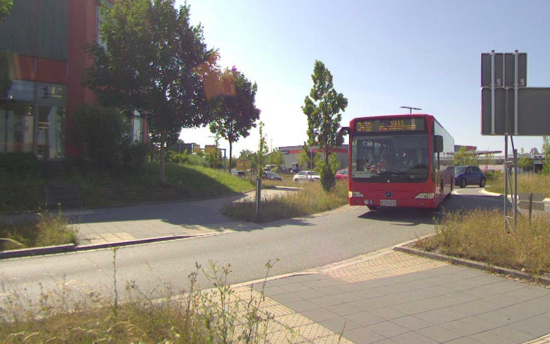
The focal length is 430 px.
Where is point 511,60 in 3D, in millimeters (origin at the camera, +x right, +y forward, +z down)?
(4528, 7946, -2038)

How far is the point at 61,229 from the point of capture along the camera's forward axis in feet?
29.2

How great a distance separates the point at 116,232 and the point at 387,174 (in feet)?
24.7

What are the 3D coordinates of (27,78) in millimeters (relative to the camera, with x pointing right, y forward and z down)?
(-11771, 20638, -4282)

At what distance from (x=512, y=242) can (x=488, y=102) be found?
305 centimetres

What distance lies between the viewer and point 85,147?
19.6 metres

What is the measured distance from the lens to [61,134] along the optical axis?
21.4 m

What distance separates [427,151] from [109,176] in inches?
517

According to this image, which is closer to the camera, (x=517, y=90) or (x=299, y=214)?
(x=517, y=90)

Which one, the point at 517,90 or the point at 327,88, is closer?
the point at 517,90

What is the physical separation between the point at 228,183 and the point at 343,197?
7160 mm

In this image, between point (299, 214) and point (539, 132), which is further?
point (299, 214)

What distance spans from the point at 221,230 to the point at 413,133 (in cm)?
624

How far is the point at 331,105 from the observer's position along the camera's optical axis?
19.3 m

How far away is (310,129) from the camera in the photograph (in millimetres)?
19629

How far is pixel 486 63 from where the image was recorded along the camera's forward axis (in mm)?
8056

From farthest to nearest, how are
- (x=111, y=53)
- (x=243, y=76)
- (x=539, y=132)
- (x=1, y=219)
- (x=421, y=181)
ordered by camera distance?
(x=243, y=76), (x=111, y=53), (x=421, y=181), (x=1, y=219), (x=539, y=132)

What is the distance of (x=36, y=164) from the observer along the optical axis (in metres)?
19.0

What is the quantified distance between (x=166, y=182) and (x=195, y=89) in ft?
12.9

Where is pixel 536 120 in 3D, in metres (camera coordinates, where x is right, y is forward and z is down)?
(5.01, 7.99, -0.95)

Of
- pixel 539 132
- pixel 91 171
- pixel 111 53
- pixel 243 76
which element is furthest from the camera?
pixel 243 76

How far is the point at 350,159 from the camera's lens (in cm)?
1288

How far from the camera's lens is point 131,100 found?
16.4 meters
